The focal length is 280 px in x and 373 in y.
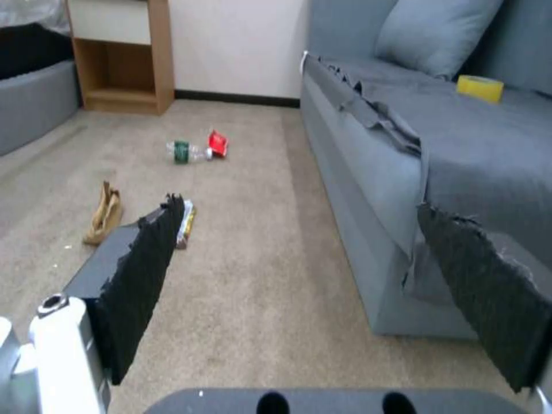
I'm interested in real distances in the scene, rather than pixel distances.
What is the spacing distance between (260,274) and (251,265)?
0.119ft

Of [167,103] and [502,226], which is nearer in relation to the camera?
[502,226]

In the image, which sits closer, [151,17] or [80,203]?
[80,203]

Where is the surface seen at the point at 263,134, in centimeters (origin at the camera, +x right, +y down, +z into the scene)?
(-6.4, -28.6, 145.2)

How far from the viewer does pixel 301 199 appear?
3.272 ft

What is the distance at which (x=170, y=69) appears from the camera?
1.713 metres

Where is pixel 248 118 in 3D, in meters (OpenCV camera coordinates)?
(-0.164, -0.394, 1.641)

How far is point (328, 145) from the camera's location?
0.966m

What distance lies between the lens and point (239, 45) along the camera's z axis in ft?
5.734

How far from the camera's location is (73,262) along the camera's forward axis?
0.679 m

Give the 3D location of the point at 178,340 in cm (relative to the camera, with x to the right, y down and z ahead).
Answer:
(-19.3, 19.6, 55.2)

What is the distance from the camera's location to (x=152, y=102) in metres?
1.528

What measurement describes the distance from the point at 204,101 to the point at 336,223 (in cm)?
128.2

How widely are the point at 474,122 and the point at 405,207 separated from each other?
0.301m

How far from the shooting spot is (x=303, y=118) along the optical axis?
5.352 ft

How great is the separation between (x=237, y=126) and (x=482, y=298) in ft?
4.937

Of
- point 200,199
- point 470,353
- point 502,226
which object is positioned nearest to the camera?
point 502,226

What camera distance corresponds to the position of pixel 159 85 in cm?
153.9

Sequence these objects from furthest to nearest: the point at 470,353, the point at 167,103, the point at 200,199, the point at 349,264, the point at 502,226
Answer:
the point at 167,103
the point at 200,199
the point at 349,264
the point at 470,353
the point at 502,226

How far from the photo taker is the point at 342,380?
518mm

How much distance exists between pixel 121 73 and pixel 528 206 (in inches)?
76.23

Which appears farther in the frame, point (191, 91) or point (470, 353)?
point (191, 91)

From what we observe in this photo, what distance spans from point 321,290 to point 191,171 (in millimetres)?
646
